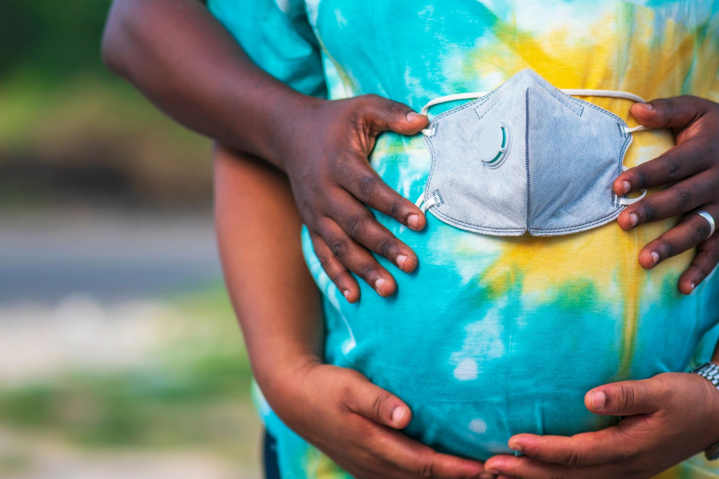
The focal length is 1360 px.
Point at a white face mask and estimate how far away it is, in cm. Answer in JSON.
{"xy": [526, 159], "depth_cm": 99.8}
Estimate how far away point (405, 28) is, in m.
1.04
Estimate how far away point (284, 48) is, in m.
1.14
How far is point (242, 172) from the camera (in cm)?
120.9
